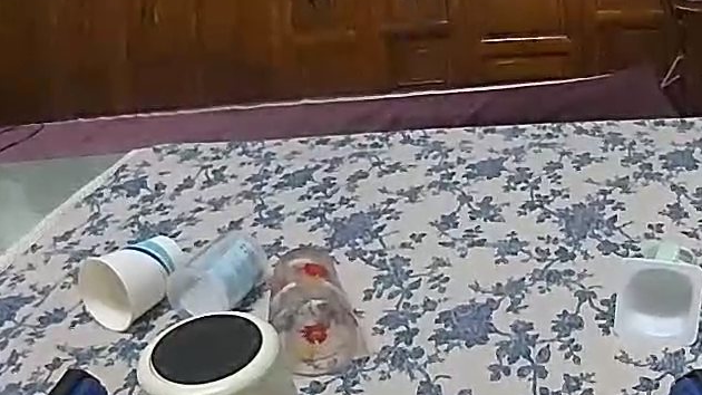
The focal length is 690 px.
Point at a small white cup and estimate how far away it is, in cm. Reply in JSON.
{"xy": [122, 283], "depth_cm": 54.4}
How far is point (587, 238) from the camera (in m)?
0.62
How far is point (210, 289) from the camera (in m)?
0.55
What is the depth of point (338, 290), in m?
0.50
